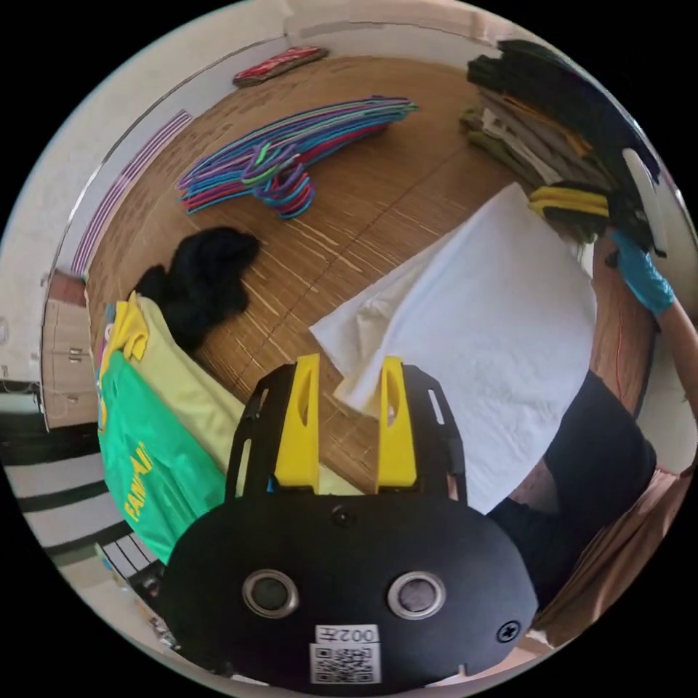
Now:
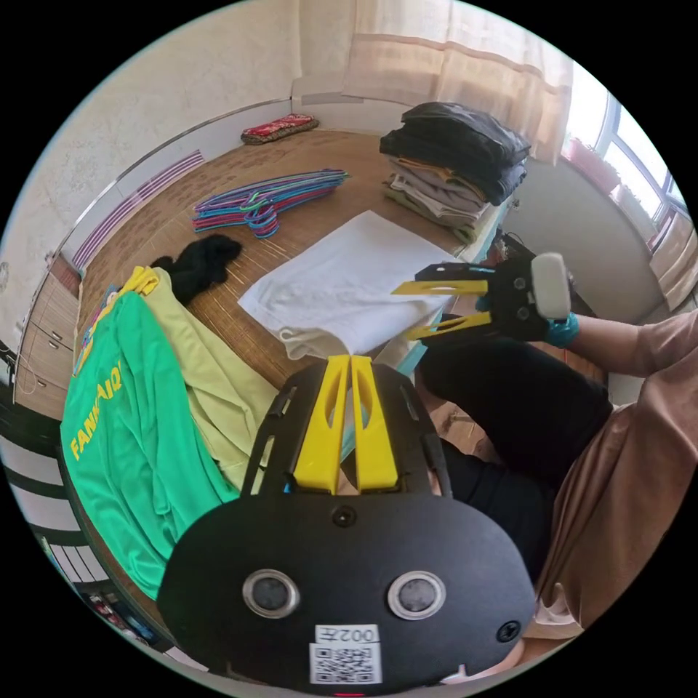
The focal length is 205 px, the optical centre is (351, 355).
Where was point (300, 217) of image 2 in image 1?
[347, 174]
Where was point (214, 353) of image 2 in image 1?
hidden
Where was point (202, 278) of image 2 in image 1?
[210, 312]
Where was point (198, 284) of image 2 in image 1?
[207, 319]
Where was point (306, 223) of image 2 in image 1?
[360, 185]
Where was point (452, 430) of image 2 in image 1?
hidden
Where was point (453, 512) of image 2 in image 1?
on the gripper
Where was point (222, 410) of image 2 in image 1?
hidden
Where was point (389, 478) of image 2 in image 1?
on the gripper
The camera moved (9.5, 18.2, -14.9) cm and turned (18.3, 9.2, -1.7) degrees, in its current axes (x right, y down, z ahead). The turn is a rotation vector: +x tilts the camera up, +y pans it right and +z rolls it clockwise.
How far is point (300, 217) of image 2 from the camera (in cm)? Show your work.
Match in image 1: (347, 174)
Lens distortion: too large to triangulate
Estimated depth: about 50.0 cm
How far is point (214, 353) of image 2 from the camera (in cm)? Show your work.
Match in image 1: hidden, so can't triangulate
Estimated depth: about 30.7 cm
